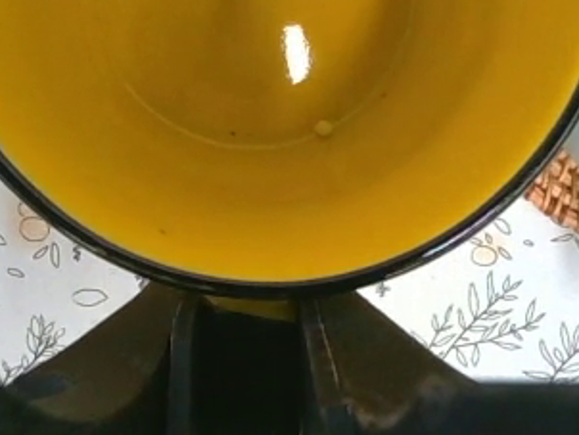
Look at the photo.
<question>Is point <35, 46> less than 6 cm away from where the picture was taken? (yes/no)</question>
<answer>no</answer>
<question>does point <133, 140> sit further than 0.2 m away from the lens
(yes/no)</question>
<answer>no</answer>
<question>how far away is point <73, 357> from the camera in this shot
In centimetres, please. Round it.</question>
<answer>approximately 9 cm</answer>
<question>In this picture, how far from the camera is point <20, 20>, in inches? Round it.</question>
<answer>approximately 4 in</answer>
